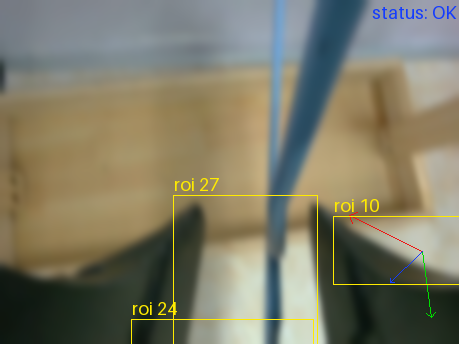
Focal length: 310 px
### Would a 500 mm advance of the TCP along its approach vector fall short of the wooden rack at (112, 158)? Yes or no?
no

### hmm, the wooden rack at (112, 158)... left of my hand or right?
left

